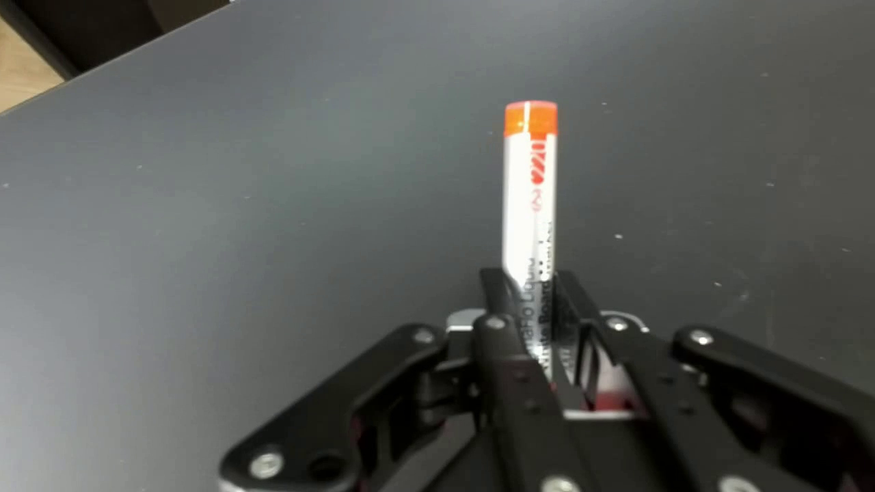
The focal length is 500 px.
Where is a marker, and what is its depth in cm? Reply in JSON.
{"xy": [530, 115], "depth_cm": 16.6}
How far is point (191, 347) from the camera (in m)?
0.21
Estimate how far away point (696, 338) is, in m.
0.12
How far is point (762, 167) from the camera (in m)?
0.28
